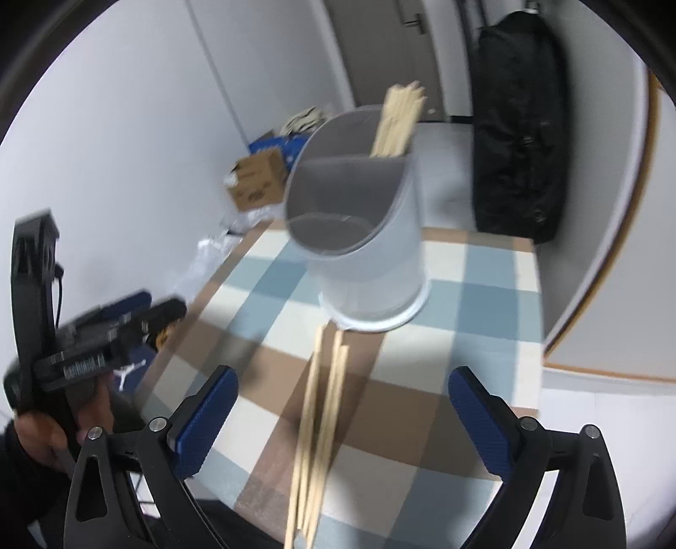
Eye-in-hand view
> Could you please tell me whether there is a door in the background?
Yes, there is a door in the background.
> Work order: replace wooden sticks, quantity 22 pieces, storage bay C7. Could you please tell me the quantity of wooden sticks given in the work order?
22 pieces
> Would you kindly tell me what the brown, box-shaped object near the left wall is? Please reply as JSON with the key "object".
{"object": "cardboard box"}
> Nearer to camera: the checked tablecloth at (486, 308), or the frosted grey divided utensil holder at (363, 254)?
the frosted grey divided utensil holder
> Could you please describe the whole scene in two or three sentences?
A checked surface in blue, brown and white holds a translucent divided container and several thin wooden sticks. Two gripper fingers with blue pads reach in from the bottom, and a hand holds a black device at the left. Behind are white walls, a grey door, a cardboard box and a tall black bag.
